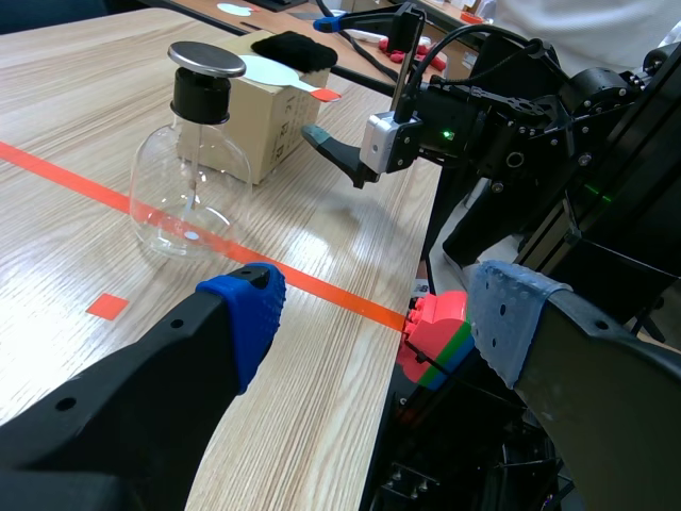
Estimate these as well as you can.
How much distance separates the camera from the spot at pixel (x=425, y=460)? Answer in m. 0.431 m from the camera.
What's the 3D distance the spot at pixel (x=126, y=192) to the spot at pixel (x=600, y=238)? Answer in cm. Just about 38.4 cm.
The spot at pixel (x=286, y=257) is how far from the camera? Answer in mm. It's about 384 mm away.
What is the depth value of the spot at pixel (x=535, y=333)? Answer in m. Estimated at 0.104 m.
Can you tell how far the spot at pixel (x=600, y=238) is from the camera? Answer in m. 0.243 m, roughly.
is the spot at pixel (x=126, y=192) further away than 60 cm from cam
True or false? false
